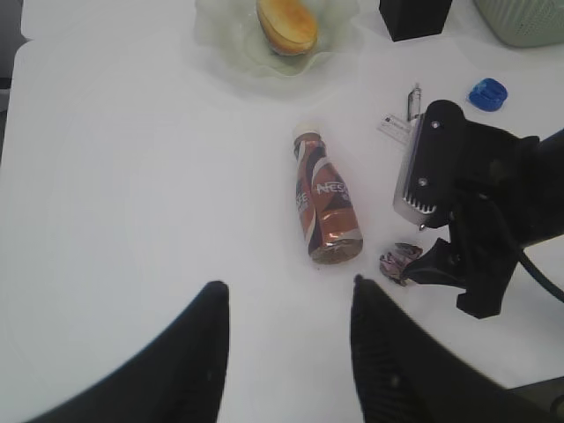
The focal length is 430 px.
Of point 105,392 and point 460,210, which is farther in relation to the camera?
point 460,210

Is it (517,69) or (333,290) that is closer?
(333,290)

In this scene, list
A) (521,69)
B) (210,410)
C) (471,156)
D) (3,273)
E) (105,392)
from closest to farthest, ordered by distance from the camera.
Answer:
1. (105,392)
2. (210,410)
3. (471,156)
4. (3,273)
5. (521,69)

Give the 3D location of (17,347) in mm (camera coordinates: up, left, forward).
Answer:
(-151, 266, 438)

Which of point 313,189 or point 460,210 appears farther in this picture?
point 313,189

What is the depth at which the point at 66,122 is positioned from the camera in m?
0.566

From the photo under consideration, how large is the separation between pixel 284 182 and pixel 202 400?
0.430m

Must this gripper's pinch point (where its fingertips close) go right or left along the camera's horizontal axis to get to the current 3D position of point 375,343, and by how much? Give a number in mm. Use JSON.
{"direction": "right", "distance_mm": 18}

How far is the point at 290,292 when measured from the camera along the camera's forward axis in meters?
0.454

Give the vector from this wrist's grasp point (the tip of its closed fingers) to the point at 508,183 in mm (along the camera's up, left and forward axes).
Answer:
(40, -136, 148)

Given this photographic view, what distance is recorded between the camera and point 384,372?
0.290 feet

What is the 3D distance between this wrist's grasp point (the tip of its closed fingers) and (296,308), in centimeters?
33.6

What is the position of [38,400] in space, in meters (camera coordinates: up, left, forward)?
(-0.194, 0.233, 0.415)

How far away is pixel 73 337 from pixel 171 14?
1.537 ft

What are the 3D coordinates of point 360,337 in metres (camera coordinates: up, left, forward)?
(-0.034, -0.019, 0.106)

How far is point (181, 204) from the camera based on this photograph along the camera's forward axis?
0.504 metres

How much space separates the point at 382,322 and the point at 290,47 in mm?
519

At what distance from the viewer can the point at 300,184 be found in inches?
18.20

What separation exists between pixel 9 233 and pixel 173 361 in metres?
0.508

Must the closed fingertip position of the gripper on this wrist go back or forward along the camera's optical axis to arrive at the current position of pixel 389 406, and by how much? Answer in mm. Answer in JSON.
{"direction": "back", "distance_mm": 36}

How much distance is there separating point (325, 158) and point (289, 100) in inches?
5.14

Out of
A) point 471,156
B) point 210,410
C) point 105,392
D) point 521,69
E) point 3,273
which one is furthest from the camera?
point 521,69

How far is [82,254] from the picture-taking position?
48.0 centimetres

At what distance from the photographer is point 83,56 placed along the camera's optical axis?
619 mm

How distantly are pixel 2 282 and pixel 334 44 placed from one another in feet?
1.598

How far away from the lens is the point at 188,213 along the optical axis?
1.637 feet

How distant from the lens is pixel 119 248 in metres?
0.482
